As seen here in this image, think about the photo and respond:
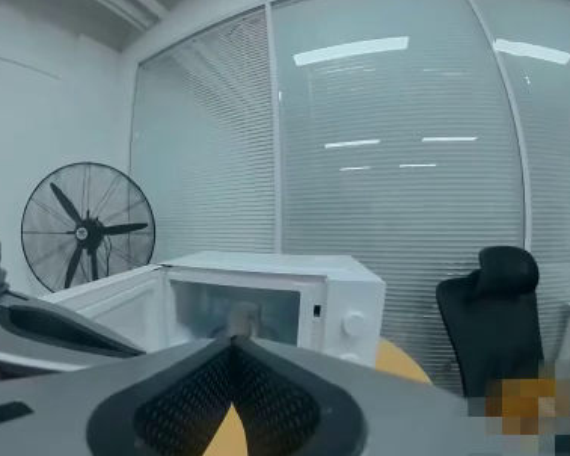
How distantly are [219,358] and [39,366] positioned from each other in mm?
77

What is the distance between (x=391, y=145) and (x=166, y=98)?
4.349 ft

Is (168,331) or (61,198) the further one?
(61,198)

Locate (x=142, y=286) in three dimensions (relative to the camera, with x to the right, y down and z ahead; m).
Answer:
(-0.255, 0.109, 0.355)

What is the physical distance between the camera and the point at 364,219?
3.108 feet

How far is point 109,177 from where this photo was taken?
95.9 centimetres

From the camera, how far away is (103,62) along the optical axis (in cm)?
118.7

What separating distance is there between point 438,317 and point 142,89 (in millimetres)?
2180

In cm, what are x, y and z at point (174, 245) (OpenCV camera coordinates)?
(-63.9, 10.4, 121.4)

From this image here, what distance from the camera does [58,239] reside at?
823 millimetres

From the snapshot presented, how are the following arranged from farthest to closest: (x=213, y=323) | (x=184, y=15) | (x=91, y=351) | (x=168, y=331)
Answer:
(x=184, y=15) > (x=213, y=323) > (x=168, y=331) > (x=91, y=351)

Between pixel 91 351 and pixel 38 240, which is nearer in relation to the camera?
pixel 91 351

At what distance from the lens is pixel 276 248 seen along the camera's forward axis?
3.429ft

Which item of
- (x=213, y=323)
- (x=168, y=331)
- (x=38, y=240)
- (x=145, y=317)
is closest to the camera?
(x=145, y=317)

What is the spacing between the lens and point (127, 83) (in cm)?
130.1

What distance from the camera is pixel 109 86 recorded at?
1260 millimetres

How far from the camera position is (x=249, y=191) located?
1086mm

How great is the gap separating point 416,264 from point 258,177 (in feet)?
2.580

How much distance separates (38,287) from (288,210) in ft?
4.843

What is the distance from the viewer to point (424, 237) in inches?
34.88

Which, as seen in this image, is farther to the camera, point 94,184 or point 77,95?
point 77,95

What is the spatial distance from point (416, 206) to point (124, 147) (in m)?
1.773

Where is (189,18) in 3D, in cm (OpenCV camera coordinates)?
(-58.6, -147.5, 115.6)
